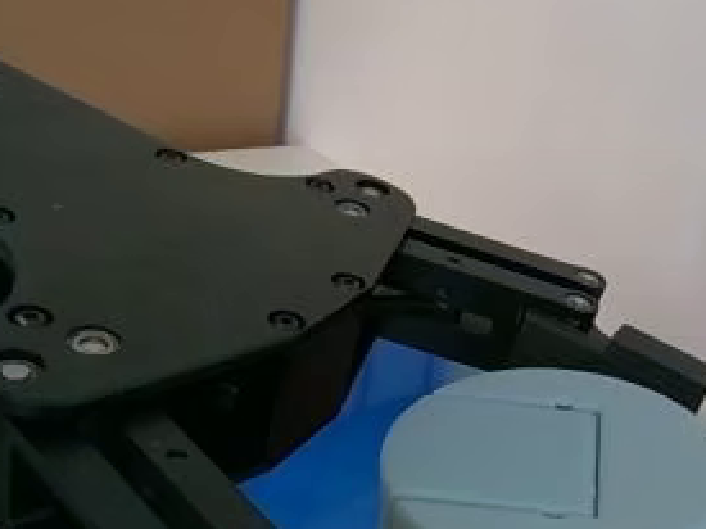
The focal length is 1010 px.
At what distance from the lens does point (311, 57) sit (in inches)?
35.02

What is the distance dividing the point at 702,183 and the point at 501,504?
50.2 centimetres

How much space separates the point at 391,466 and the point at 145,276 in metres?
0.043

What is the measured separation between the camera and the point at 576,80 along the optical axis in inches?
25.46

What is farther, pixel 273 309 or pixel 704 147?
pixel 704 147

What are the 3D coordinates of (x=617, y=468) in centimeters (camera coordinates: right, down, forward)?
(3.3, 2.6, 12.3)

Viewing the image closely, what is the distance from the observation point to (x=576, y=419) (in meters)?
0.133

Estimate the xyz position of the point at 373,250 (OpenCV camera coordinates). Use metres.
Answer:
(0.004, -0.002, 0.164)

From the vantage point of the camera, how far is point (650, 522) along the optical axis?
0.373ft

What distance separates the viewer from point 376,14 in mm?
806

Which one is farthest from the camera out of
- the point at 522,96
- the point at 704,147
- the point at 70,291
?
the point at 522,96

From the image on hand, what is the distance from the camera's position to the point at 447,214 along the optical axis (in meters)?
0.774

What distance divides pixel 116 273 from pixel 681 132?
0.503m

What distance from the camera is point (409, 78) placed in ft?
2.581

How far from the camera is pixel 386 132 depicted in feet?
2.701

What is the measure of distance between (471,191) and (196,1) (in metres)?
0.271

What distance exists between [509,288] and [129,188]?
6.3 centimetres

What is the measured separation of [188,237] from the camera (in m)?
0.153

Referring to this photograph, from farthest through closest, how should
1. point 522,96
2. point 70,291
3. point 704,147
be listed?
point 522,96 → point 704,147 → point 70,291

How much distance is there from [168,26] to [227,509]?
76.4 cm

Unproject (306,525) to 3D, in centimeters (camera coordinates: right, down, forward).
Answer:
(-2.1, 12.4, 48.2)

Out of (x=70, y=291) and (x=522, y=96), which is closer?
(x=70, y=291)

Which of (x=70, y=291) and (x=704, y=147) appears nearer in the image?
(x=70, y=291)
